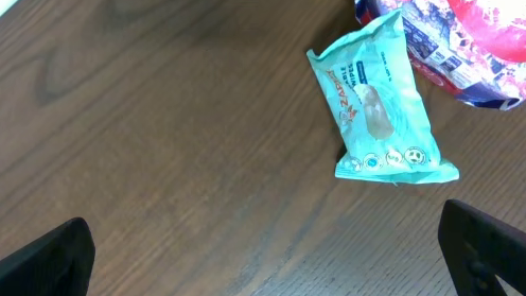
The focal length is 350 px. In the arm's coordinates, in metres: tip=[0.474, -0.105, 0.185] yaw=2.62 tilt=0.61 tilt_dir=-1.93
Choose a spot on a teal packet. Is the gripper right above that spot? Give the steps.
Teal packet: at (363, 68)
Going straight down, the gripper lands at: (281, 196)
Offset right in the image ≈ 0.060 m
Offset up in the image ≈ 0.094 m
Image right, in the arm's axes = (cos(yaw), sin(yaw)) = (cos(2.62), sin(2.62)) = (-0.867, 0.498)
Image up, in the arm's axes = (-sin(yaw), cos(yaw)) = (-0.498, -0.867)
Move = offset right × image right + offset up × image up = 0.060 × (-0.867, 0.498) + 0.094 × (-0.498, -0.867) = (-0.099, -0.052) m
Target = tip + move = (0.474, -0.105) + (-0.099, -0.052) = (0.375, -0.157) m
Distance to move = √((-0.099)² + (-0.052)²) = 0.112 m
Lined up (within 0.02 m)? 0.112 ≥ 0.02, so no
